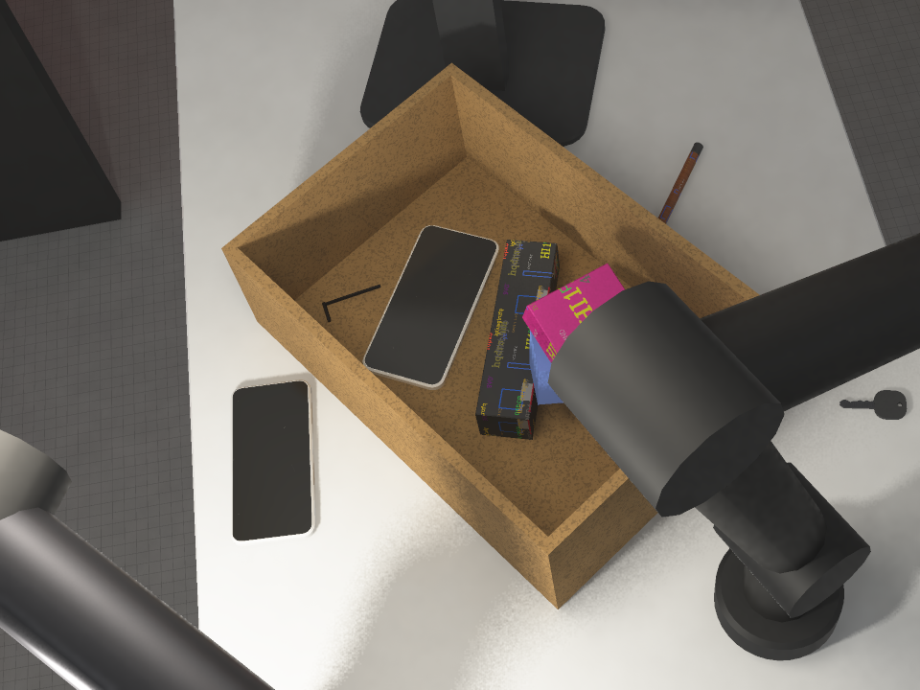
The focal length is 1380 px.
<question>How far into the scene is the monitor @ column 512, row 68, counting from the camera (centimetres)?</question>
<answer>Depth: 133.1 cm.</answer>
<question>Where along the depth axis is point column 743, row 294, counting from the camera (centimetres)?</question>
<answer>105.3 cm, roughly.</answer>
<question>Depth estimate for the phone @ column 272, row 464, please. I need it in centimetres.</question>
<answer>About 115.6 cm from the camera.</answer>
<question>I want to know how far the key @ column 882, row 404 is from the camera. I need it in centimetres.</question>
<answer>Roughly 112.1 cm from the viewpoint.</answer>
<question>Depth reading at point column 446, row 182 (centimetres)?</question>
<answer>Its depth is about 128.3 cm.</answer>
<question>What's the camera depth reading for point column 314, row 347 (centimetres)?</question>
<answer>The camera is 111.2 cm from point column 314, row 347.</answer>
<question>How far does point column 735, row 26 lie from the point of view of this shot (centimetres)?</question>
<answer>About 133.7 cm from the camera.</answer>
